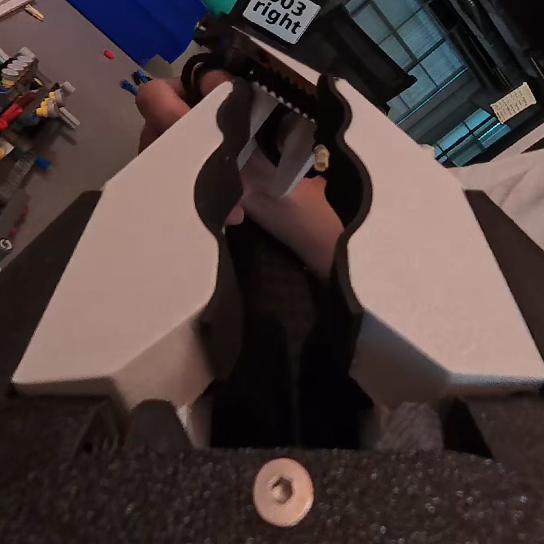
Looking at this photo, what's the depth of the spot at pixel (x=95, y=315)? Approx. 7.7 centimetres
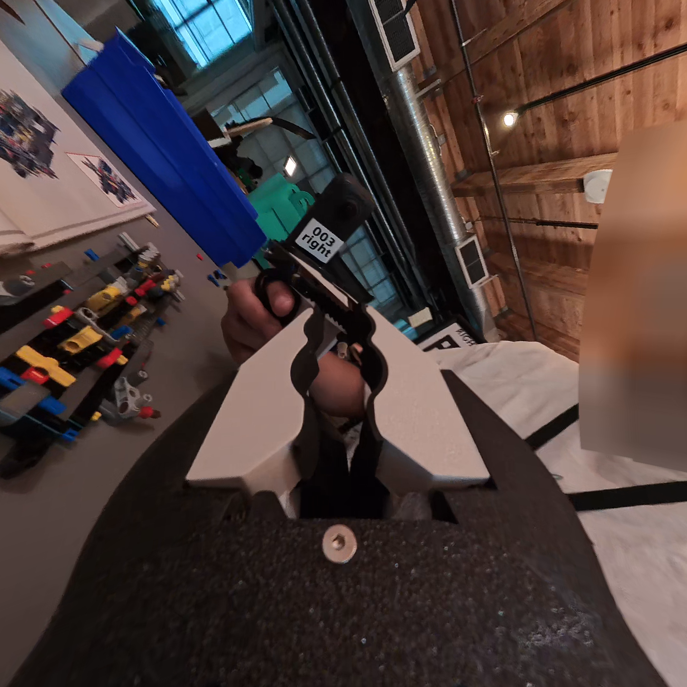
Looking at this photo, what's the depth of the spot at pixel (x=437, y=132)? Approx. 388.9 centimetres
